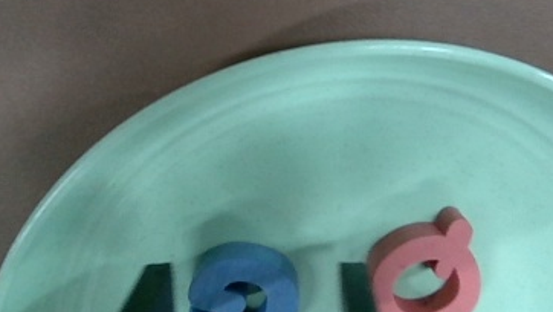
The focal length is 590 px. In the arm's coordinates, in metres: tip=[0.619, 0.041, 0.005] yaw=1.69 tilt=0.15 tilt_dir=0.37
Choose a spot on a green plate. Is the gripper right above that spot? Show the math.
Green plate: at (306, 152)
Going straight down, the gripper lands at: (254, 288)
Error right in the image ≈ 0.015 m
Error up in the image ≈ 0.039 m
Image right, in the arm's axes = (cos(yaw), sin(yaw)) = (cos(1.69), sin(1.69)) = (-0.119, 0.993)
Image up, in the arm's axes = (-sin(yaw), cos(yaw)) = (-0.993, -0.119)
Move = error right × image right + error up × image up = 0.015 × (-0.119, 0.993) + 0.039 × (-0.993, -0.119) = (-0.041, 0.010) m
Target = tip + move = (0.619, 0.041) + (-0.041, 0.010) = (0.578, 0.051) m
Length of the move = √((-0.041)² + 0.010²) = 0.042 m
Lined up (within 0.02 m)? 0.042 ≥ 0.02, so no
